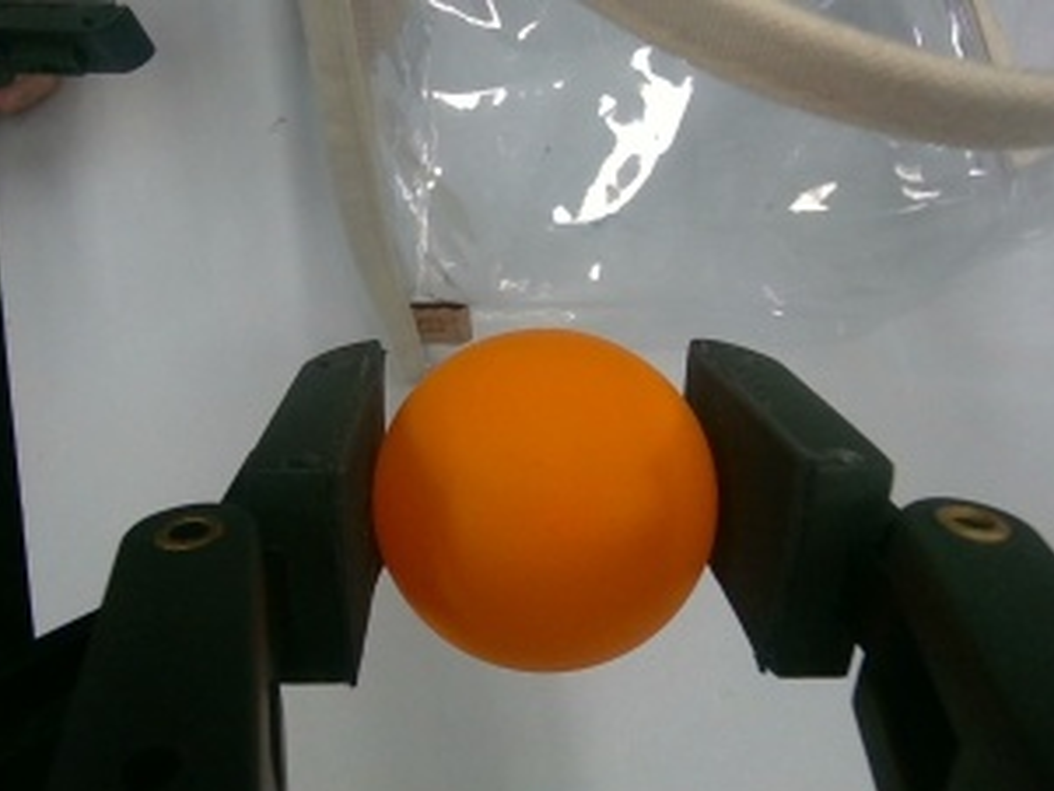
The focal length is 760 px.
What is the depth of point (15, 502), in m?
0.42
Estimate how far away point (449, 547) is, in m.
0.09
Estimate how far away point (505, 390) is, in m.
0.09
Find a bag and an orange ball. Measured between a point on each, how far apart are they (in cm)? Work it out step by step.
Bag: pixel (656, 173), depth: about 28.6 cm
Orange ball: pixel (541, 470), depth: about 8.8 cm
Offset across the image: about 11.5 cm
Depth offset = 28.6 - 8.8 = 19.8 cm
Total distance = sqrt(offset across the image^2 + depth offset^2) = sqrt(11.5^2 + 19.8^2) = 22.9 cm
